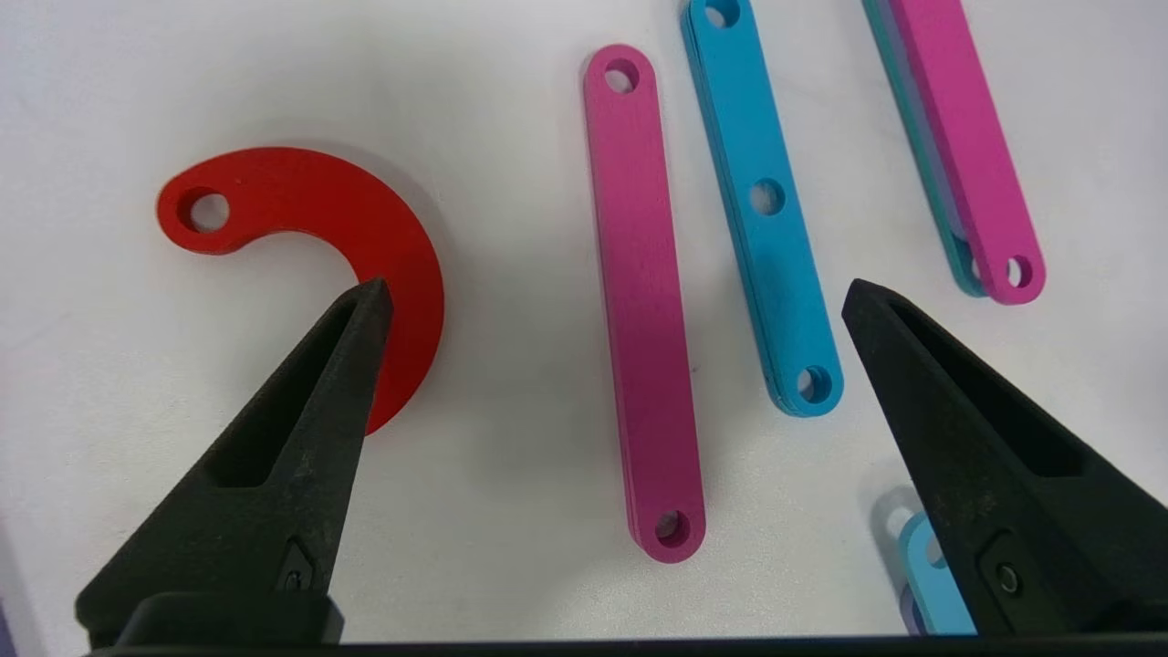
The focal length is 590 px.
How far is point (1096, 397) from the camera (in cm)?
18.7
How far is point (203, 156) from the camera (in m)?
0.135
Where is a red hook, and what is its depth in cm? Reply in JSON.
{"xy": [365, 220], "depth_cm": 13.5}
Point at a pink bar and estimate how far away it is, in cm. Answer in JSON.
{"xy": [644, 300], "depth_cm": 14.9}
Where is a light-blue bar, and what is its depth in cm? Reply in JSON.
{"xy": [762, 211], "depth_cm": 16.4}
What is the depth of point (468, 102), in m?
0.150
